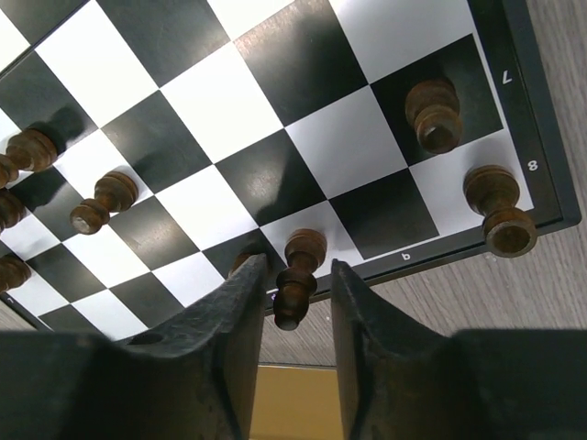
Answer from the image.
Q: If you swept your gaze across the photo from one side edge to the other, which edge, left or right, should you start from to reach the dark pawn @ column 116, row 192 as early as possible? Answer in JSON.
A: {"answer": "left"}
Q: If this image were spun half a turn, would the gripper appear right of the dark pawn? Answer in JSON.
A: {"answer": "no"}
